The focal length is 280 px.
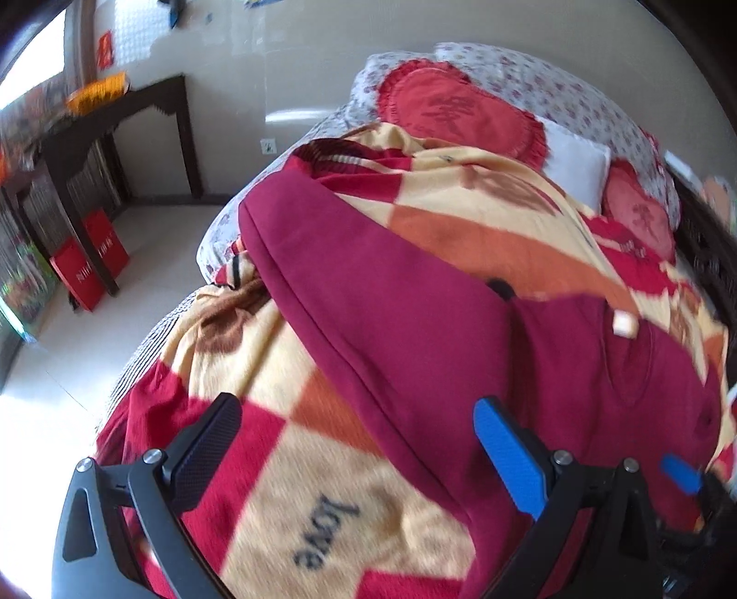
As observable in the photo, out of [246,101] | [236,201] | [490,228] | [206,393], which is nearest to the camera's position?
[206,393]

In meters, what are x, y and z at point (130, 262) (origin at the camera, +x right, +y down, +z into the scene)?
(-1.106, -0.252, 1.045)

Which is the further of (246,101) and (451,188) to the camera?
(246,101)

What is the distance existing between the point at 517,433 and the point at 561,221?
1.105ft

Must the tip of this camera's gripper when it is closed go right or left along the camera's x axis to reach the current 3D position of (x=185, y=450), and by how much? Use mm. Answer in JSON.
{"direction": "left", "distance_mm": 52}

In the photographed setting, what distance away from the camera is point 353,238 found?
245 millimetres

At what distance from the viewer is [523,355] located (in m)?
0.18

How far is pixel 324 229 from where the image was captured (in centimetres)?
25.2

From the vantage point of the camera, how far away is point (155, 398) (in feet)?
0.53

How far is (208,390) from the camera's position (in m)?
0.17

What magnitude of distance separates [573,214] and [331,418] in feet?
1.52

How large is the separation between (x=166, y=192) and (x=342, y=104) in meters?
1.25

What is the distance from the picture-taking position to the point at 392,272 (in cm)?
22.2

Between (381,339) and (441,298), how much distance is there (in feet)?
0.18

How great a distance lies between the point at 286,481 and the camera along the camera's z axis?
0.14 meters

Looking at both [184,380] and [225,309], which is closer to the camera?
[184,380]

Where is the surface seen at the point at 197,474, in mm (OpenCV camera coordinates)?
(-50, 50, 68)

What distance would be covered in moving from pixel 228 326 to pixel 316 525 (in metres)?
0.16

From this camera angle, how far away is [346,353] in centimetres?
18.4

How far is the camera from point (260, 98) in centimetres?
94.0

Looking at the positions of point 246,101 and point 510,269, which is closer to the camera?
point 510,269

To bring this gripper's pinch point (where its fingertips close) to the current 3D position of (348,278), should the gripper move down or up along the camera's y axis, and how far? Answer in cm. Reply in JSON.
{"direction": "up", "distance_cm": 6.3}

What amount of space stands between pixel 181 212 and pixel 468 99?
1.49m

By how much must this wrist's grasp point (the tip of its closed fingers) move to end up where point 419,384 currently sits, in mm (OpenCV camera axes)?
(39, 9, 37)

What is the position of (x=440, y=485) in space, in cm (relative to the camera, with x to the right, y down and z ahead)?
(5.0, 10.1, 14.0)

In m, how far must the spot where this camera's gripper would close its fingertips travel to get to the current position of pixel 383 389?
0.04

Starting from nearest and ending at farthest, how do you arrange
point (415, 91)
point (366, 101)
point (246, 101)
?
point (415, 91) → point (366, 101) → point (246, 101)
